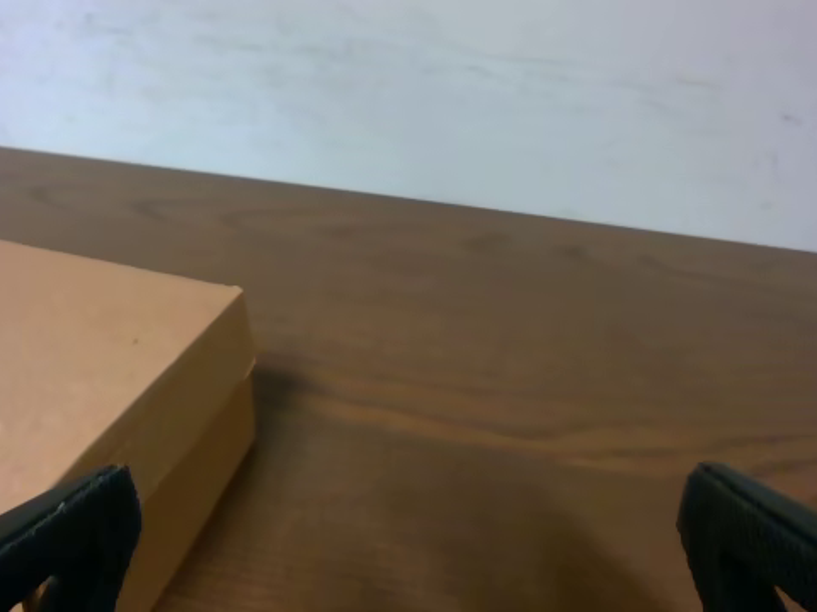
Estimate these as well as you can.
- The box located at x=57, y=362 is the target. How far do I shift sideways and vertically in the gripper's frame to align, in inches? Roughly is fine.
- left: 5 in, down: 1 in
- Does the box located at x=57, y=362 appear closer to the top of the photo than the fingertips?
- yes
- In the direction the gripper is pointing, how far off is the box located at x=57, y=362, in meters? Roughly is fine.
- 0.10 m
